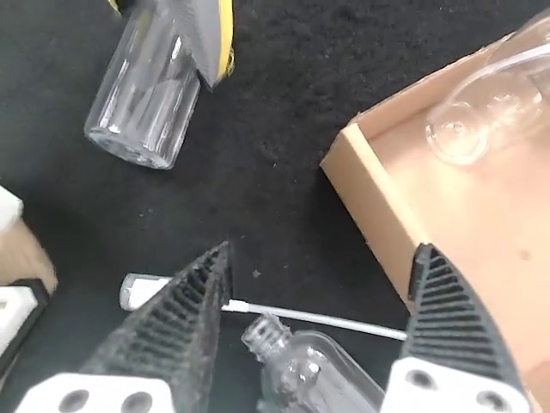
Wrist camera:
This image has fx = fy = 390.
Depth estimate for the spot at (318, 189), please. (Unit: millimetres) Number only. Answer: 214
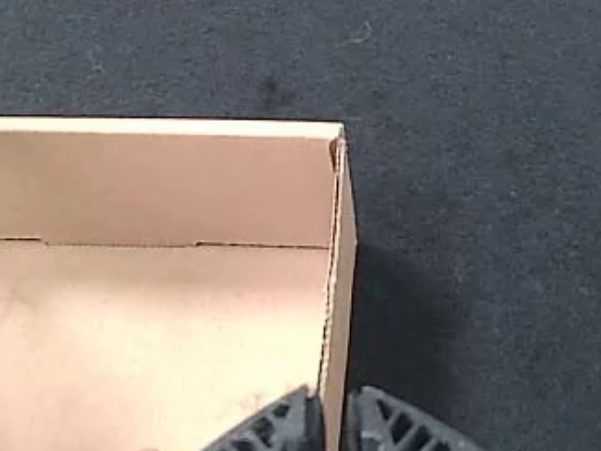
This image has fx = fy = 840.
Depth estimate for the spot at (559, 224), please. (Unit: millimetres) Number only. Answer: 257
